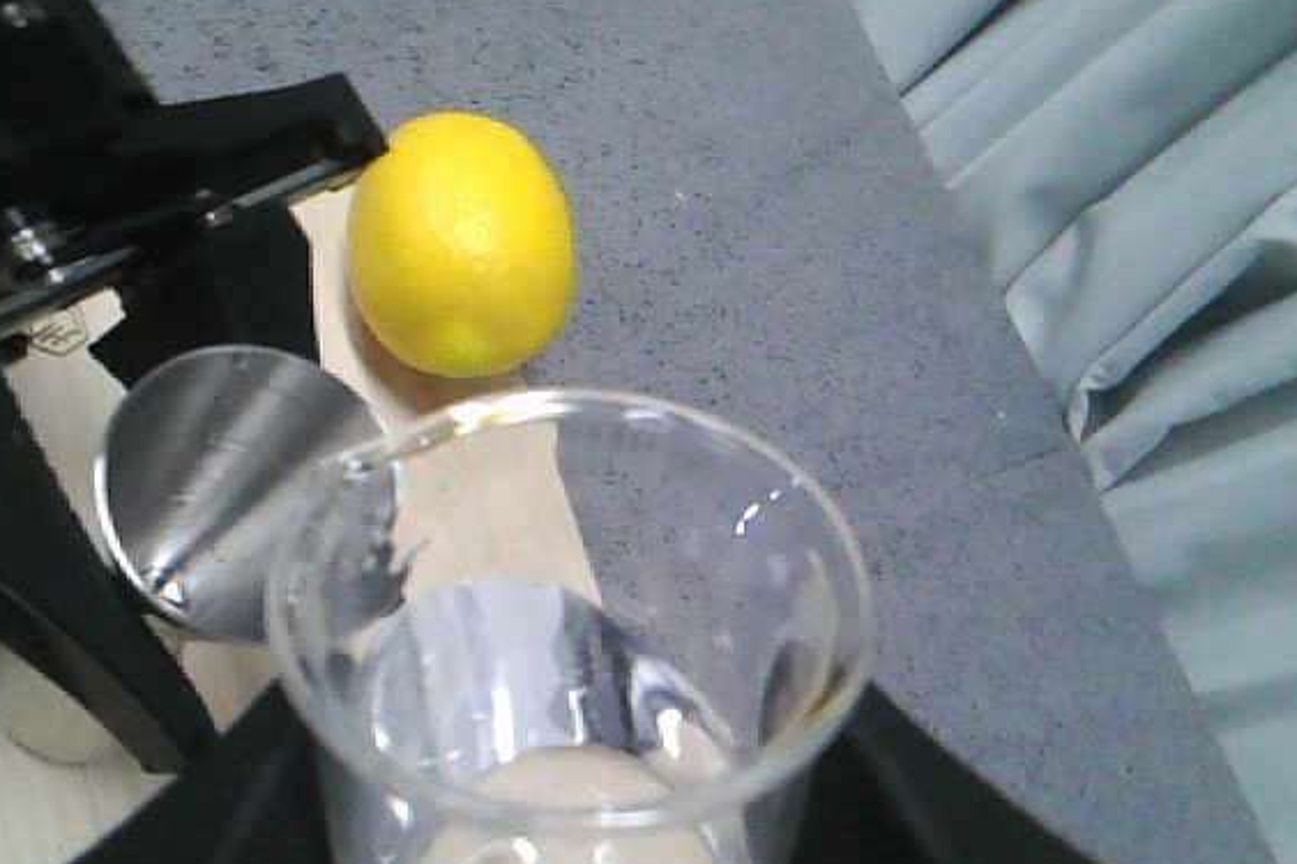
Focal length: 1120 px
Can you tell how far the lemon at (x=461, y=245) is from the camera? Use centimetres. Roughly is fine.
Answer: 29 centimetres.
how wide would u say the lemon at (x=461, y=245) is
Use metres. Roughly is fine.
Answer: 0.06 metres.
